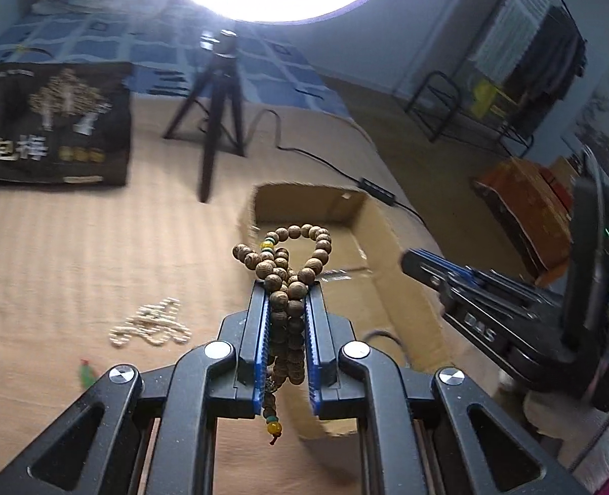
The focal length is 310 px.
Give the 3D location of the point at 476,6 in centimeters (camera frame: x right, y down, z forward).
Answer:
(128.1, -164.3, 146.9)

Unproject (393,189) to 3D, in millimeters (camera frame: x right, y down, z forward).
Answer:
(172, -109, 575)

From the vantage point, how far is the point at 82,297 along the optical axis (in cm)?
24.0

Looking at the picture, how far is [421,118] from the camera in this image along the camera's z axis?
1.885 metres

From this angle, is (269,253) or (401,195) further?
(401,195)

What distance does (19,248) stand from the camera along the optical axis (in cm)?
22.6

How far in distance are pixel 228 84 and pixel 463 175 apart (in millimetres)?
1712

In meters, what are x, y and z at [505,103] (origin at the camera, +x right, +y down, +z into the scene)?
(1.509, -0.994, 1.768)

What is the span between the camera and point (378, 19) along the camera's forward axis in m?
1.480

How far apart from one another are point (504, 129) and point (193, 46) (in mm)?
2409

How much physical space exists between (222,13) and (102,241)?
0.268 m

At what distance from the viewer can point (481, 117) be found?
1811mm

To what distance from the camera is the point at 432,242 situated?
0.522m

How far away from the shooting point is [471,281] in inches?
7.75

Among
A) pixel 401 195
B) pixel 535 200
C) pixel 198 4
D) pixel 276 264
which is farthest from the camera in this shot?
pixel 535 200

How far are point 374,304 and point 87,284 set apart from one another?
0.323 metres

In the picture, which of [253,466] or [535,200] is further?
[535,200]

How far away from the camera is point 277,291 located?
0.376ft

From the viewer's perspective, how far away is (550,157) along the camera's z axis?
2.188 metres

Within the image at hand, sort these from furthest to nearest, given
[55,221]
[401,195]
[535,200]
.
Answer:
[535,200]
[401,195]
[55,221]

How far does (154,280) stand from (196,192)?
0.458 feet

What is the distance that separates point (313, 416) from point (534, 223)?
1.625 m

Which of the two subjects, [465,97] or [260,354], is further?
[465,97]
